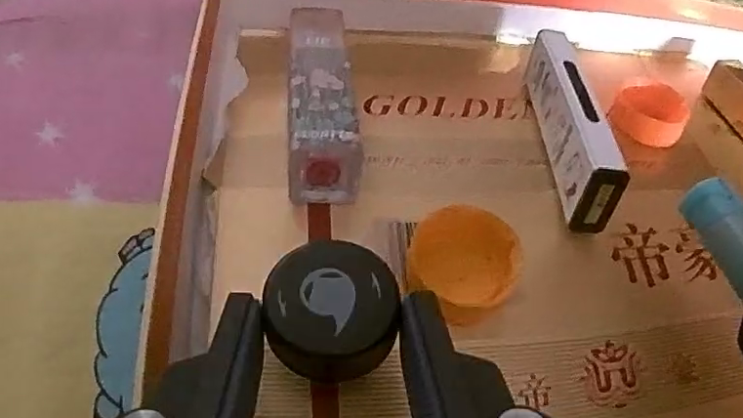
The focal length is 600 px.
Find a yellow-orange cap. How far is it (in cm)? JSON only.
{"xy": [462, 254], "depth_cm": 15.0}
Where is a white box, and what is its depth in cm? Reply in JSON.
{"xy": [575, 127], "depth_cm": 16.7}
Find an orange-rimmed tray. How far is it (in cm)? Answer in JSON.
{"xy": [196, 102], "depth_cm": 17.1}
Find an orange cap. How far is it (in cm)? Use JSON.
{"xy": [652, 113], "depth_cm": 20.3}
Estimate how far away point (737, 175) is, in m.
0.194
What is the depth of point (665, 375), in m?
0.140
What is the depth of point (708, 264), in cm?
16.4
